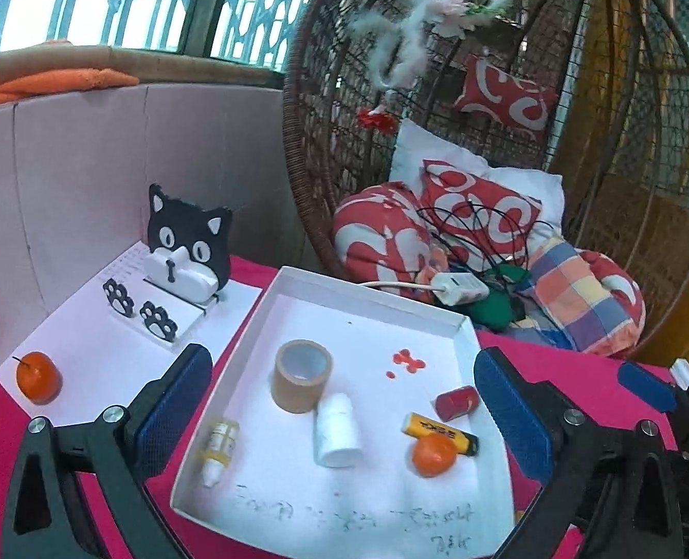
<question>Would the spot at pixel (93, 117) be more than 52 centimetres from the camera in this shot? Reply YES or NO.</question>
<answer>NO</answer>
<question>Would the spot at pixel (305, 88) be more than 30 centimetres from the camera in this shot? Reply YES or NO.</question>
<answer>YES</answer>
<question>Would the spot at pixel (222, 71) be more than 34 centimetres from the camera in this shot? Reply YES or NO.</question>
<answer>YES</answer>
